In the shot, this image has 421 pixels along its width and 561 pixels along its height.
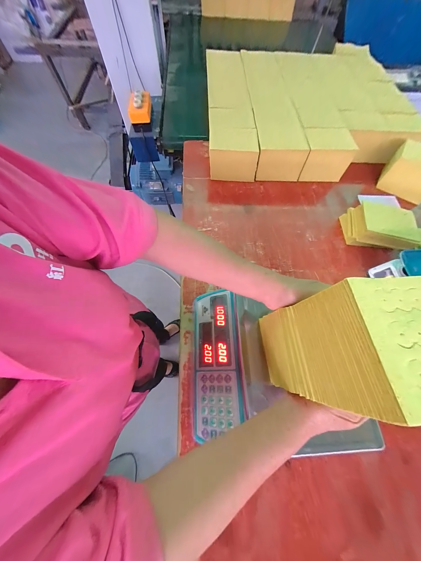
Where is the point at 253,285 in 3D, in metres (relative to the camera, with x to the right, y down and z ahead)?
(0.065, 0.007, 0.286)

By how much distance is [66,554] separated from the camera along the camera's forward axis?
0.498ft

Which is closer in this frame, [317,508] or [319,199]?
[317,508]

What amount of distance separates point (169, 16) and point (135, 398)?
2306mm

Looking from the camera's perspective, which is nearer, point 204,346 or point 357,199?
point 204,346

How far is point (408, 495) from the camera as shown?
35.8 centimetres

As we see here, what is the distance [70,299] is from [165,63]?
143.2cm

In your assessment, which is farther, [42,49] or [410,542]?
[42,49]

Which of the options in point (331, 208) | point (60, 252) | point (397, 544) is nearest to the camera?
point (60, 252)

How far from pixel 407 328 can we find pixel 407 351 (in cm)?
2.1

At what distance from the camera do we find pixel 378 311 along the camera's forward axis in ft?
0.56

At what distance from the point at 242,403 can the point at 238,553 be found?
235 mm

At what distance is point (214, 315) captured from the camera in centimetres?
42.7

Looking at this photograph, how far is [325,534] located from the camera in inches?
13.18

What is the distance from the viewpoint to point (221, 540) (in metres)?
0.33

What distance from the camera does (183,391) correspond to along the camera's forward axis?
41.5cm

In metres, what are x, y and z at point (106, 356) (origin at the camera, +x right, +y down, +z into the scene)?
(-0.121, 0.088, 0.221)

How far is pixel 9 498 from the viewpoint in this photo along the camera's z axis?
135mm

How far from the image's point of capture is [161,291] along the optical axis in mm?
1398

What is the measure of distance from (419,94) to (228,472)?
2502 mm

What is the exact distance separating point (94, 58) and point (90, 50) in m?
0.05

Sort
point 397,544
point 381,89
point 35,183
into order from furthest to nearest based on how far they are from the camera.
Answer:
point 381,89 → point 397,544 → point 35,183

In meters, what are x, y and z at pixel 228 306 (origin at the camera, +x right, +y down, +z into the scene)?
(0.040, 0.058, 0.419)
